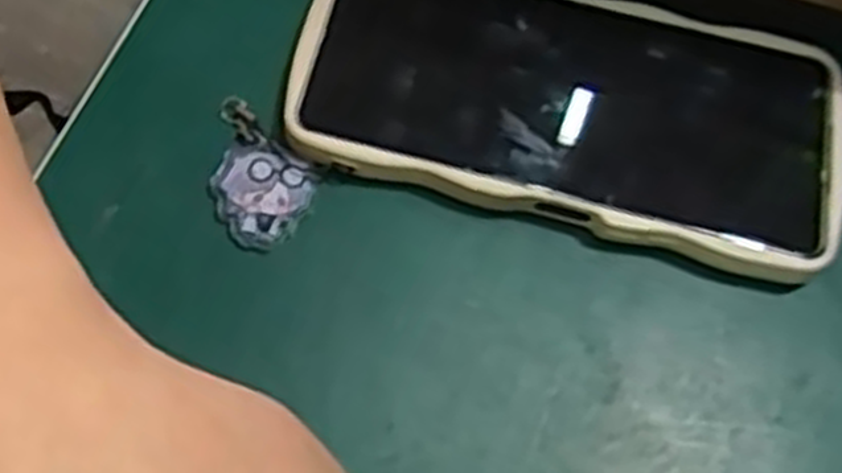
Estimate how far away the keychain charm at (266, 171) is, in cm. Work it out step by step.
Opposite edges: (219, 114), (312, 201)
Actual span ≈ 3.9 cm
Apparent span = sqrt((312 - 219)^2 + (201 - 114)^2) = 127 px
Focal length ≈ 1070 px
Depth = focal length * actual span / apparent span = 1070 * 3.9 / 127 = 32.9 cm
